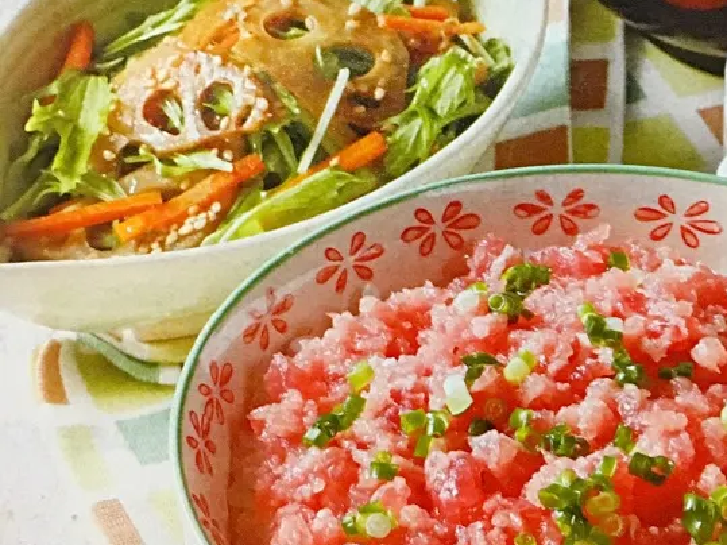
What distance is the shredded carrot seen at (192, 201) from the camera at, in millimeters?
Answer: The range from the camera to the shredded carrot seen at (192, 201) is 508 mm.
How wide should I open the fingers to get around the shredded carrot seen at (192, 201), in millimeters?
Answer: In reality, the shredded carrot seen at (192, 201) is 6 mm wide.
